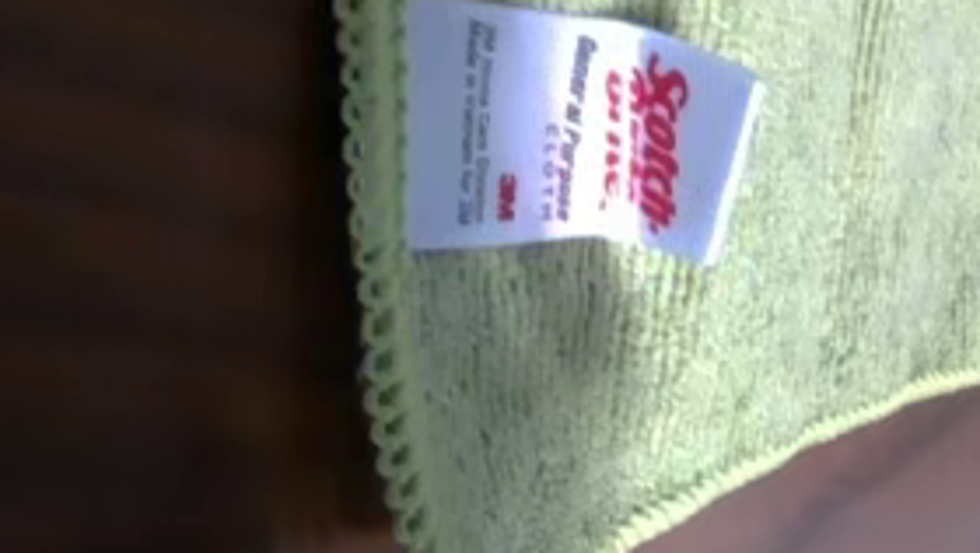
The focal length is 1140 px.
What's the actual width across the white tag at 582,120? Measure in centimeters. Approximately 2.1 centimeters.
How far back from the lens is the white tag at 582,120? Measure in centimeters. Close to 10.8 centimeters.
